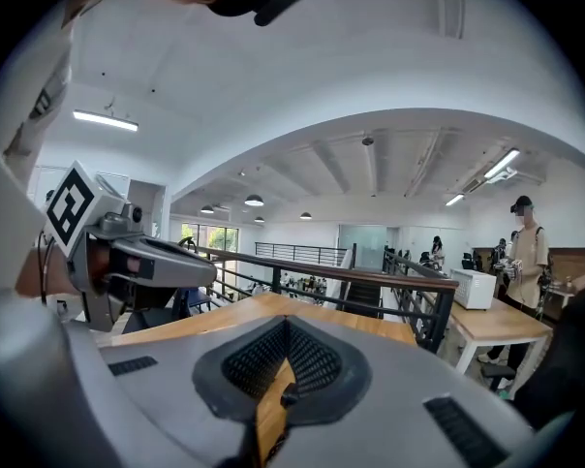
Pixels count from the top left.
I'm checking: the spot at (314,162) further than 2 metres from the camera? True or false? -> true
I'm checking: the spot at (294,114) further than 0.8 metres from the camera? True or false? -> true
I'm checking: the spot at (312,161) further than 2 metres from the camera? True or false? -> true
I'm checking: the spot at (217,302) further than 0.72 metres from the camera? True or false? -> true
